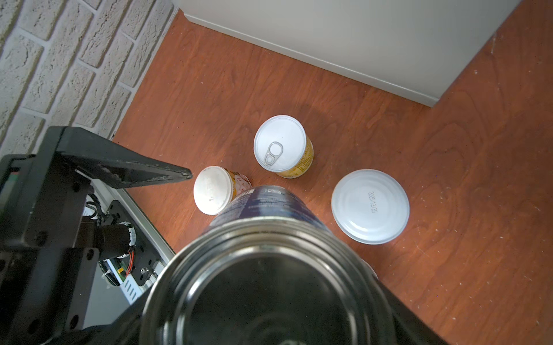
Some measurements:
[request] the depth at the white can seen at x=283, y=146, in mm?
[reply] 262 millimeters
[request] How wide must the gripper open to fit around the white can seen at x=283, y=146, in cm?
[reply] 7.4 centimeters
